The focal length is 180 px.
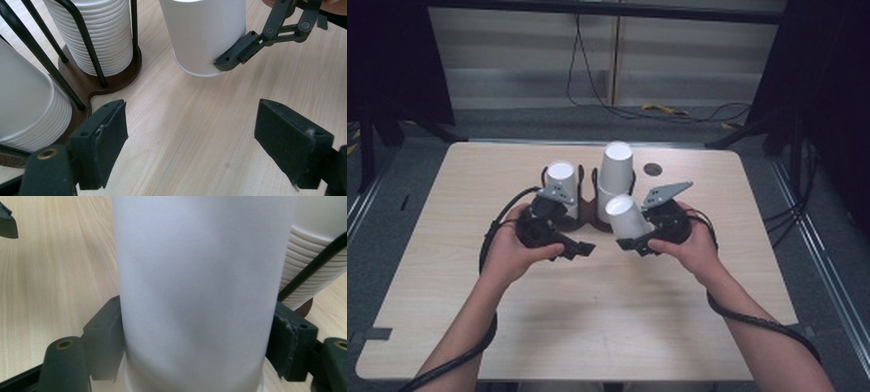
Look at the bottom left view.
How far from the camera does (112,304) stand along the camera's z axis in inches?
3.13

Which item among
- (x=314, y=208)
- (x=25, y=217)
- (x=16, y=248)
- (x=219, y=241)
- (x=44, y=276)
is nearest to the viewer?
(x=219, y=241)

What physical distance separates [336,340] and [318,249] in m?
0.069

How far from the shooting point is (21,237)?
0.272 meters

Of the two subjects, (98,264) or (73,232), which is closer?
(98,264)

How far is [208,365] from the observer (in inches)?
2.49

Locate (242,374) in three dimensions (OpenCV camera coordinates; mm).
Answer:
(27, 31, 69)

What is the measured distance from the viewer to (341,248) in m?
0.095

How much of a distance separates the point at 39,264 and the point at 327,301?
1.191 ft

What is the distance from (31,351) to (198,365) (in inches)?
7.72

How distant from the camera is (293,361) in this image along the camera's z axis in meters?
0.067

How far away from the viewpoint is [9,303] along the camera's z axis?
0.697 ft

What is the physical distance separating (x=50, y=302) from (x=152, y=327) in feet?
0.671

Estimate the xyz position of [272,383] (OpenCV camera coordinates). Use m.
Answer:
(0.089, 0.080, 0.161)

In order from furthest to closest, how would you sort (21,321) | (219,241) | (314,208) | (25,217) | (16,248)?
(25,217)
(16,248)
(21,321)
(314,208)
(219,241)

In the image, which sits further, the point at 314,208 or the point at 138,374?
the point at 314,208

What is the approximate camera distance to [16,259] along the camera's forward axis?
249 mm

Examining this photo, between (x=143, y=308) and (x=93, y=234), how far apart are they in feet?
0.849

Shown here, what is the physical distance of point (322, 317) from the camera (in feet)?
0.632

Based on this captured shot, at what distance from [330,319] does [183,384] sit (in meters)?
0.207

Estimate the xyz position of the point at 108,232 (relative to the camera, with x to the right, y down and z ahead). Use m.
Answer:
(-0.099, -0.093, 0.274)

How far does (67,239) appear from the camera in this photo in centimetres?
26.9

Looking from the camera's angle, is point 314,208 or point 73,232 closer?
point 314,208
